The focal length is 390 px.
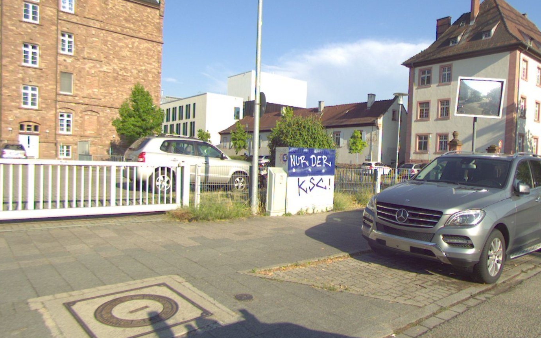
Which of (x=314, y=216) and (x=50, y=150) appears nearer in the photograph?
(x=314, y=216)

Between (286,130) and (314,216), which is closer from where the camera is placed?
(314,216)

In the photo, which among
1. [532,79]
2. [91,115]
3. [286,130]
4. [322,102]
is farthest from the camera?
[322,102]

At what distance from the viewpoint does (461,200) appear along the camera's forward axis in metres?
4.90

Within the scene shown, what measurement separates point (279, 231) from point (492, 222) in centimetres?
374

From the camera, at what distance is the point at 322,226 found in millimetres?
8090

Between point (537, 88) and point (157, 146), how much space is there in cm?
3762

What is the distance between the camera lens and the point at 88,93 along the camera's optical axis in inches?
1623

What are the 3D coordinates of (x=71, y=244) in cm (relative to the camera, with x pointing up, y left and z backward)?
(-107, 291, -591)

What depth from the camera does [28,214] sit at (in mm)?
7122

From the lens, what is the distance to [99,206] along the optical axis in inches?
357

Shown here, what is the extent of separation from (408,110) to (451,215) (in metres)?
39.0

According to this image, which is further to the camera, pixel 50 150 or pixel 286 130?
pixel 50 150

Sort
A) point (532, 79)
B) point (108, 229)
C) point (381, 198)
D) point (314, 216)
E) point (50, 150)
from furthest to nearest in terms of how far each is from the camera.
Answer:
point (50, 150) → point (532, 79) → point (314, 216) → point (108, 229) → point (381, 198)

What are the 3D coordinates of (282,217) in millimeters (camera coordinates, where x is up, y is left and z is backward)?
(-1081, -297, -9107)

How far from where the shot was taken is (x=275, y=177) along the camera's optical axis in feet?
30.4

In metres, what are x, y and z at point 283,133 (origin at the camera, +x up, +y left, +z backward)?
(1.19, -0.46, -13.58)

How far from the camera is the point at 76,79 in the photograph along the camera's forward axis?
40.6 m

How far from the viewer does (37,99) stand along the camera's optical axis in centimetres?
3831

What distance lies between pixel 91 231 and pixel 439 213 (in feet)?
18.1

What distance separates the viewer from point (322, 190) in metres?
10.3

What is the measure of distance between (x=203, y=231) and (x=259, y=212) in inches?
89.4

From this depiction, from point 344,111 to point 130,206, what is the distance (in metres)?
45.4
